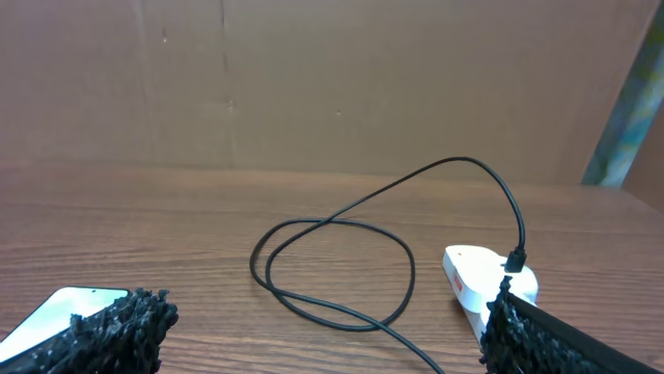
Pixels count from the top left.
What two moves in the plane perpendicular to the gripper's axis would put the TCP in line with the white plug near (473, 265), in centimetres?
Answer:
right by 13.8 centimeters; down by 13.2 centimeters
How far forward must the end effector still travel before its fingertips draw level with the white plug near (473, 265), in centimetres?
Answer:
approximately 19.1 centimeters
